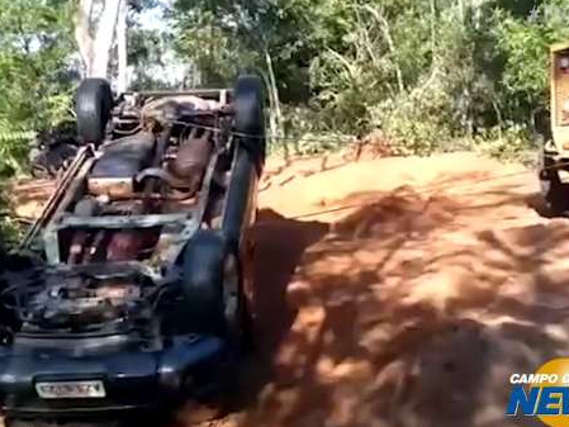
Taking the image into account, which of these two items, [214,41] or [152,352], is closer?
[152,352]

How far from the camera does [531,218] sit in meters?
11.1

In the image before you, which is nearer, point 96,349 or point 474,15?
point 96,349

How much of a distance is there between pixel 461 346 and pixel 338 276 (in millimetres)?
2444

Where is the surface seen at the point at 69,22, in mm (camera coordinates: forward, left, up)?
(26240, 5806, 5162)

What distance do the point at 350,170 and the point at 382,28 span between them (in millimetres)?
6354

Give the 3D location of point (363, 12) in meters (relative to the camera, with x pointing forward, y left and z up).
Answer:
(22.43, -1.78, 4.58)

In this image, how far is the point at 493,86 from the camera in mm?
19732

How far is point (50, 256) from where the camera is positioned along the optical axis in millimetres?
6474

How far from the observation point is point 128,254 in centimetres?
644

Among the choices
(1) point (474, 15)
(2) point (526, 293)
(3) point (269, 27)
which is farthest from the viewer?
(3) point (269, 27)

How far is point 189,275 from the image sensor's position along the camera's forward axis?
18.2 feet

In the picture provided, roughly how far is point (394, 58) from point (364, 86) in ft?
2.92

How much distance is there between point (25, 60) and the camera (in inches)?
852

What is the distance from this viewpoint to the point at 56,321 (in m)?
5.65

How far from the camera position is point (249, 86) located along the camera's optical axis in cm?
793

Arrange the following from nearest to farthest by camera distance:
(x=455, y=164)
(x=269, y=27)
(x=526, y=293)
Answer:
(x=526, y=293)
(x=455, y=164)
(x=269, y=27)

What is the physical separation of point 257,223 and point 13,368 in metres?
5.84

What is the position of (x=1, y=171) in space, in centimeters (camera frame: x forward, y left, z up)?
(963, 281, 42)

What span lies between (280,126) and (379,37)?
3.05 meters

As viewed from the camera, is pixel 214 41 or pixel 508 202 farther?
pixel 214 41

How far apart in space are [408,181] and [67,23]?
14.1m

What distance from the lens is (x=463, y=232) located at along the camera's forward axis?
9699 millimetres
